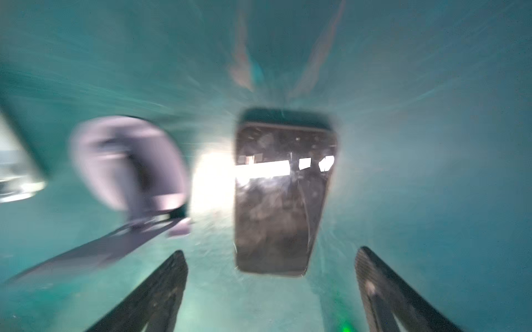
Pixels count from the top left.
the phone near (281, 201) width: 2.9 in
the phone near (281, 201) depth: 5.9 in
